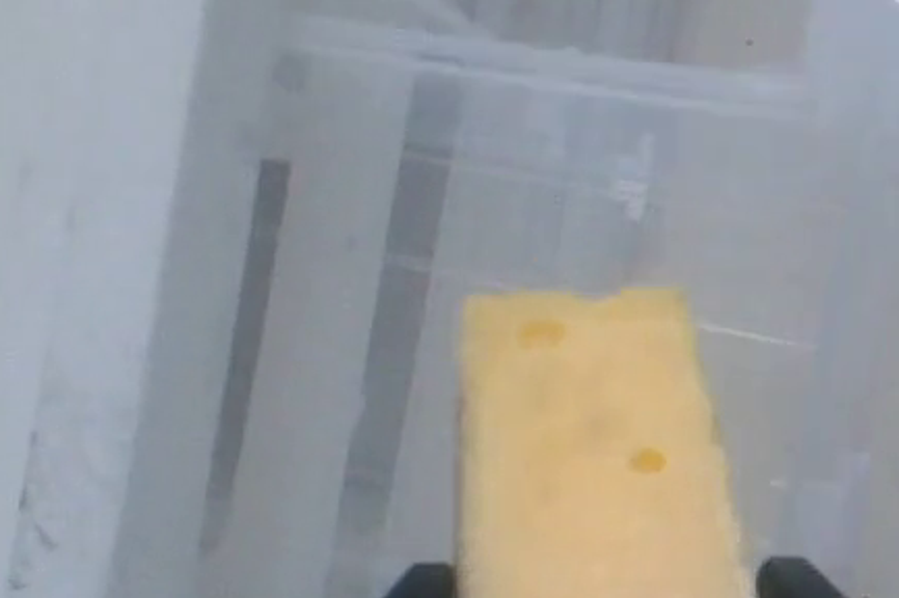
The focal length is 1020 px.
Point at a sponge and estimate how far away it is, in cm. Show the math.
Pixel: (594, 536)
Endpoints: (457, 536), (737, 526)
Span in the image = √((737 − 457)² + (536 − 526)²) = 280 px
Actual span ≈ 3.2 cm
Distance from the camera = focal length × actual span ÷ span in the image = 1020 × 3.2 ÷ 280 = 11.7 cm
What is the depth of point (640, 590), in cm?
11.0
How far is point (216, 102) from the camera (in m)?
0.165
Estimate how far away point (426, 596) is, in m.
0.114
